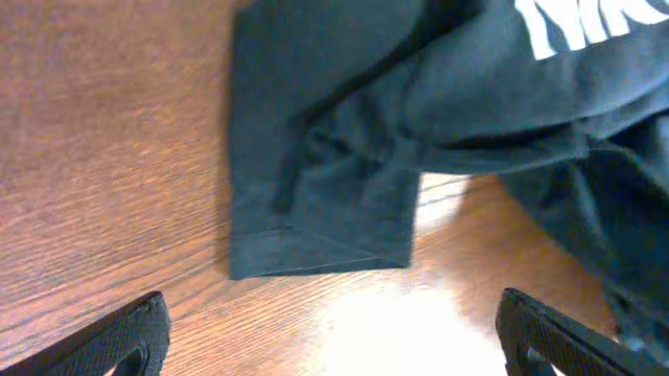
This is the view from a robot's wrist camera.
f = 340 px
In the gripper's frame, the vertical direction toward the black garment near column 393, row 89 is up.
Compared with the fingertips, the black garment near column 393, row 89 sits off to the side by 3.3cm right.
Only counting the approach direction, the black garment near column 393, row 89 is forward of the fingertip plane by 12.6cm.
